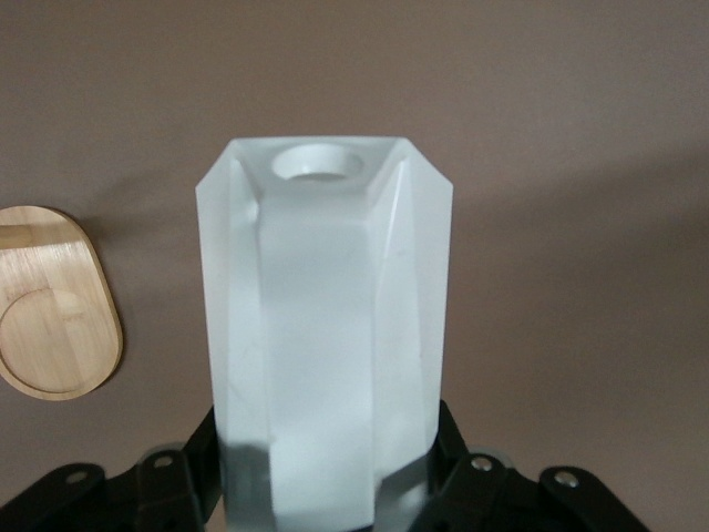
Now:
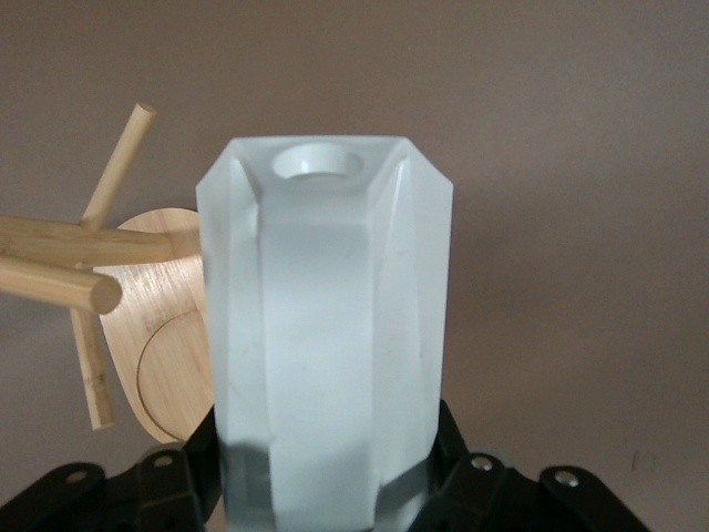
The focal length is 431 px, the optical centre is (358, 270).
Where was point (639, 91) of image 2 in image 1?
[437, 146]
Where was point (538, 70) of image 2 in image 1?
[352, 121]
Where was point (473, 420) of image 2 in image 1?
hidden
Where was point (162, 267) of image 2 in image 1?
[22, 252]
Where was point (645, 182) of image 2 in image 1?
hidden
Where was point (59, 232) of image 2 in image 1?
out of view
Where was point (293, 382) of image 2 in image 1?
moved
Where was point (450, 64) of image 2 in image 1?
[276, 109]
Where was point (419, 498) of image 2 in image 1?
moved
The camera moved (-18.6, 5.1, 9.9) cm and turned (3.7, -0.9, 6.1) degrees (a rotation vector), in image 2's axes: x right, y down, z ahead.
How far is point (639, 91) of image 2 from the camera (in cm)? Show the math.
In image 1: (437, 146)
Lens distortion: small
Without the rotation = (437, 146) rotated by (-3.7, 0.9, -6.1) degrees = (431, 167)
Shift in x = 431 - 639 = -208 px
Pixels from centre = 431 - 358 = 73 px
Depth = (focal length · move right - pixels from centre · move ahead) / shift = (431 · (-18.6) - 73 · 9.9) / (-208) = (-8016.6 - 722.7) / (-208) = -8739.3 / (-208) = 42.0 cm
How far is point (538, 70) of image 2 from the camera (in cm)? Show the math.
In image 1: (352, 121)
Lens distortion: small
Without the rotation = (352, 121) rotated by (-3.7, 0.9, -6.1) degrees = (345, 153)
Shift in x = 345 - 538 = -193 px
Pixels from centre = 345 - 358 = -13 px
Depth = (focal length · move right - pixels from centre · move ahead) / shift = (431 · (-18.6) - (-13) · 9.9) / (-193) = (-8016.6 - (-128.7)) / (-193) = -7887.9 / (-193) = 40.9 cm
